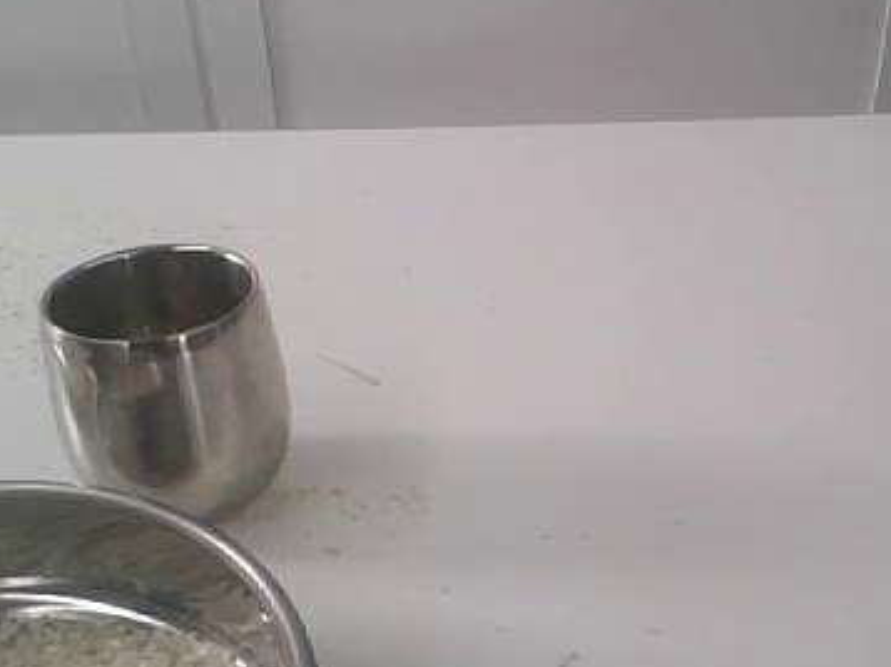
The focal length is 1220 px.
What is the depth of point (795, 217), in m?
0.57
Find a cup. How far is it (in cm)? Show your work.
Position in the image: (167, 379)
Edges: (57, 407), (281, 362)
Span in pixels = sqrt((281 - 57)^2 + (407 - 362)^2) = 228 px
True span: about 6.9 cm
Distance from the camera = focal length * true span / span in pixels = 1220 * 6.9 / 228 = 36.9 cm
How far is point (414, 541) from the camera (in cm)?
39.6
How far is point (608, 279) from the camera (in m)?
0.53
